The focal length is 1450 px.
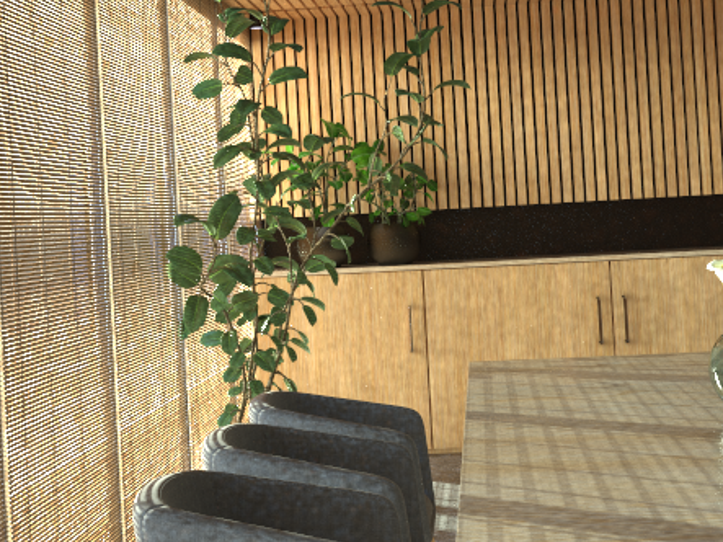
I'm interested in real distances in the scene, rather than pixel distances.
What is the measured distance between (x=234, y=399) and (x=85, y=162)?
3.45 m

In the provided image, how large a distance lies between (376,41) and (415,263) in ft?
5.36

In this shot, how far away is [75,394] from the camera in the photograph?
18.3 feet

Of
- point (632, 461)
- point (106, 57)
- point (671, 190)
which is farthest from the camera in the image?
point (671, 190)

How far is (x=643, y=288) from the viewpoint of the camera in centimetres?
964

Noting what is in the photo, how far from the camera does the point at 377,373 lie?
980cm

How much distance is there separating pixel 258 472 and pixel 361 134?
626 cm

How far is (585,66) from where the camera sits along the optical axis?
33.5ft

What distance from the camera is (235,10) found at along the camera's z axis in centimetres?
699

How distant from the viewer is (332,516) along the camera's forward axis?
3979mm

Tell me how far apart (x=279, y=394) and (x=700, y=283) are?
4706mm

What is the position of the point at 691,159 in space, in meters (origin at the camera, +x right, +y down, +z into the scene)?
(2.30, -0.78, 10.17)

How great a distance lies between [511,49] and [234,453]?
6.44 meters

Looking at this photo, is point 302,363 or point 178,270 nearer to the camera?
point 178,270

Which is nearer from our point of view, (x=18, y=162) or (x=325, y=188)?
(x=18, y=162)

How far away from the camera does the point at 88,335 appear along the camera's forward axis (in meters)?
5.79

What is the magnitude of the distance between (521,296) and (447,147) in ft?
4.22

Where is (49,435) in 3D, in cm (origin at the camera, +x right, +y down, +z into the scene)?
(-113, 59, 523)

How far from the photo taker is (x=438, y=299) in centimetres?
975

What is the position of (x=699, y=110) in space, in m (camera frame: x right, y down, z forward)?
(2.36, -1.13, 10.16)

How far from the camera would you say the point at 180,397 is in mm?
7499

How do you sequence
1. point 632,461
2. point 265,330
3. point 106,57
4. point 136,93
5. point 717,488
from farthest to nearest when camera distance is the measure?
point 265,330 > point 136,93 > point 106,57 > point 632,461 > point 717,488
